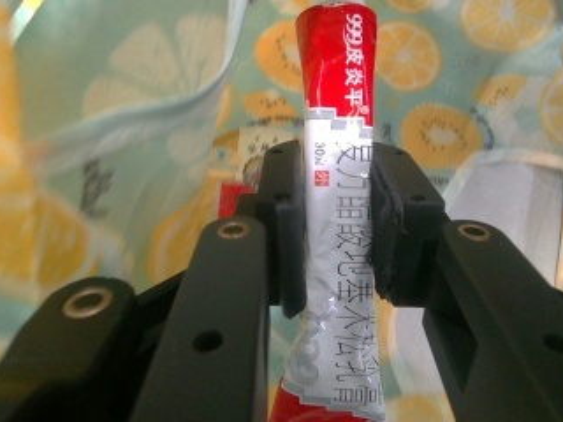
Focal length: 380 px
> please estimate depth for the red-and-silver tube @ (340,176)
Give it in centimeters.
8.6
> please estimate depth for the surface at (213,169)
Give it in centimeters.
16.8
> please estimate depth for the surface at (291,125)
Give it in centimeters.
20.5
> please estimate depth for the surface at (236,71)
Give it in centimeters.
21.0
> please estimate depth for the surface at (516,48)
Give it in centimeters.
21.9
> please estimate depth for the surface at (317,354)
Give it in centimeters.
9.2
